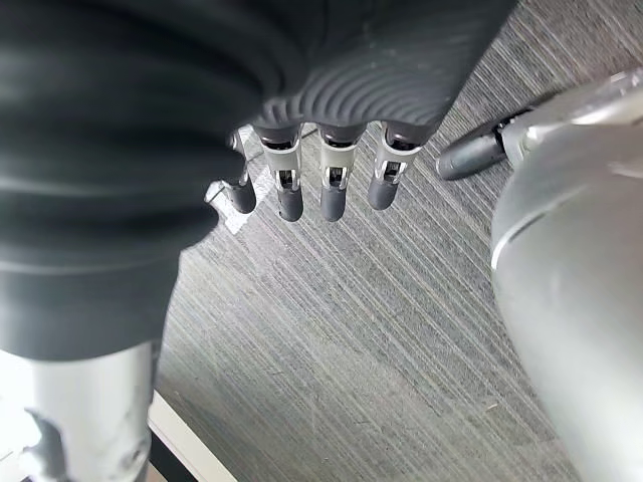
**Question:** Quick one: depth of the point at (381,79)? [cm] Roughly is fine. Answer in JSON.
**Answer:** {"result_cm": 8}

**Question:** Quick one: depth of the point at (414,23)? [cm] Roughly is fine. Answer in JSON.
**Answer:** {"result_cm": 6}

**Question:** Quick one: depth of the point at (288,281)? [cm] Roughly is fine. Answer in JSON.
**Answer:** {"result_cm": 89}

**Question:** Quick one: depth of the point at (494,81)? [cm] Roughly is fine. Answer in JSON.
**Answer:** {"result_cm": 52}

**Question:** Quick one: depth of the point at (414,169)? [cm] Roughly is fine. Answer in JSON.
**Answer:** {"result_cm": 63}

